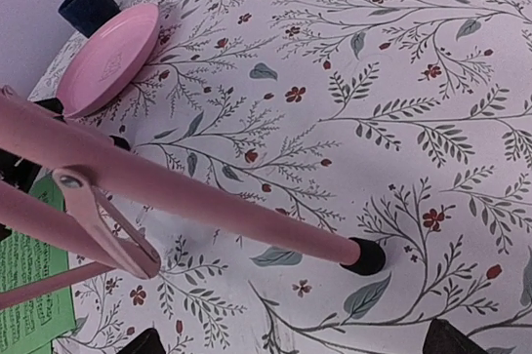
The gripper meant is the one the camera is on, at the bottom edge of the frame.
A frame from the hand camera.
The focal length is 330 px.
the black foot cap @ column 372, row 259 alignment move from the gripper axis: 43 mm to the right / 27 mm down
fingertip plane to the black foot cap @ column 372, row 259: 75 mm
